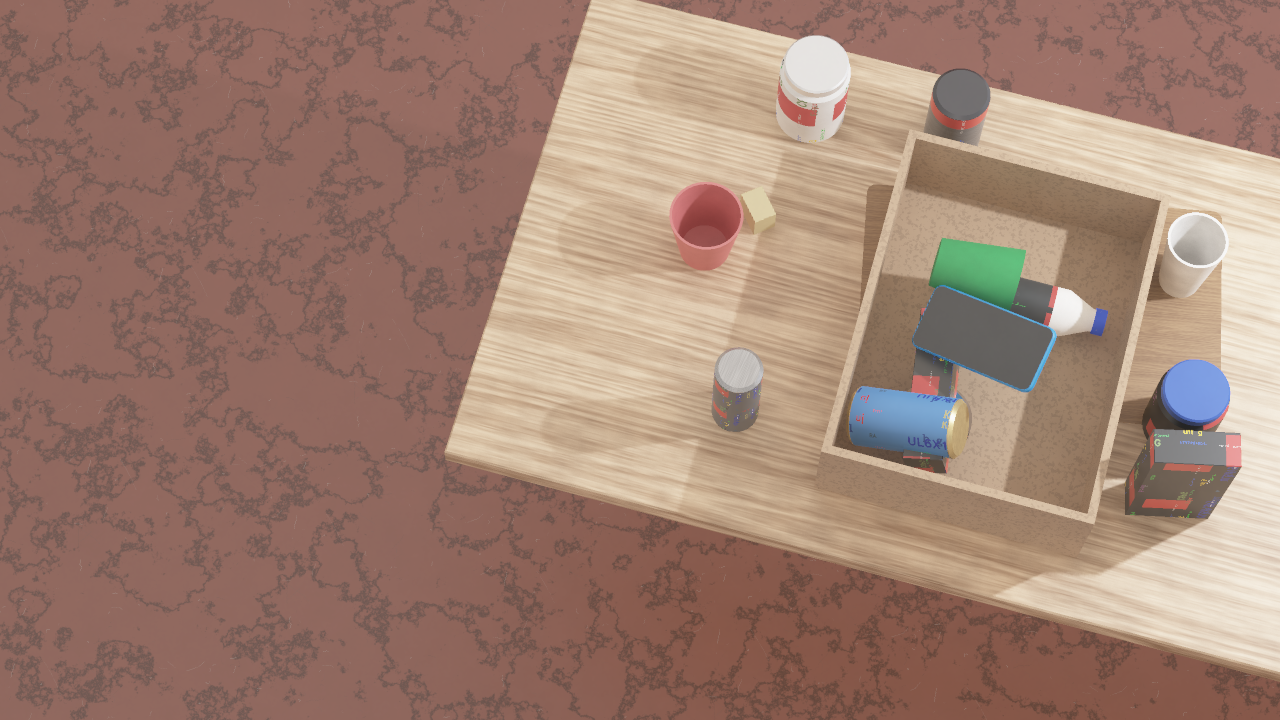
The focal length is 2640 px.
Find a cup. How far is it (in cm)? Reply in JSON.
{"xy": [979, 270], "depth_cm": 290.6}
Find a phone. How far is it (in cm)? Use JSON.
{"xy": [984, 338], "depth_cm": 287.7}
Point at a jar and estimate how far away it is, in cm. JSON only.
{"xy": [813, 89], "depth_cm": 298.8}
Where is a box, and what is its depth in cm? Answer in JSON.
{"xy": [1182, 473], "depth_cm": 280.1}
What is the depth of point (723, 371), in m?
2.86
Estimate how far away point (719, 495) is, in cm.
294.8
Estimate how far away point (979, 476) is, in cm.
295.3
